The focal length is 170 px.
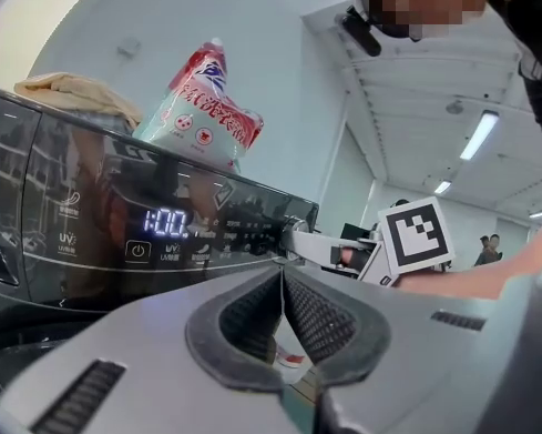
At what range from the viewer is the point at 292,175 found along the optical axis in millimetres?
1498

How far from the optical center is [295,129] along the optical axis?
131.1cm

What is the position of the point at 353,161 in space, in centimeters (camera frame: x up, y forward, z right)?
(103.3, 284.1, 157.1)

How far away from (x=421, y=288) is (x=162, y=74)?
1.065 metres

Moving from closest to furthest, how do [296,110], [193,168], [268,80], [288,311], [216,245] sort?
1. [288,311]
2. [193,168]
3. [216,245]
4. [268,80]
5. [296,110]

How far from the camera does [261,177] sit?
1232 millimetres

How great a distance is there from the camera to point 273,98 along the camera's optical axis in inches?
40.56

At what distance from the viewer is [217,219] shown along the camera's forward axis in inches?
6.21

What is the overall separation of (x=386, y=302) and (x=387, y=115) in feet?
10.730

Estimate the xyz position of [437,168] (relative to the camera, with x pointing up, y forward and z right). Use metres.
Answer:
(1.028, 2.823, 4.019)

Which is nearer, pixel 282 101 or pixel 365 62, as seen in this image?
pixel 282 101

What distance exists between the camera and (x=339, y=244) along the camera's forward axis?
17.7 centimetres

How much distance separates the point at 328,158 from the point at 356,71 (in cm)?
127.3

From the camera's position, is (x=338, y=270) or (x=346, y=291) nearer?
(x=346, y=291)

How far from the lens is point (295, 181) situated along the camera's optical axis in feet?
5.140

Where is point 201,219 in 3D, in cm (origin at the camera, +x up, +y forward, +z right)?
(-0.3, 14.5, -6.2)

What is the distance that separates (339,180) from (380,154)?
1714 mm

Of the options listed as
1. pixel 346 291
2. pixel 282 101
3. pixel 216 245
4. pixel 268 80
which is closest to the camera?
pixel 346 291

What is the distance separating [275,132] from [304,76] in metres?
0.648

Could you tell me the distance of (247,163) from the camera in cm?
110.5

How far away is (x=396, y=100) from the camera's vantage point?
1669mm

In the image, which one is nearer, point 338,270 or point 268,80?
point 338,270

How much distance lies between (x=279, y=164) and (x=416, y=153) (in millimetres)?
3546
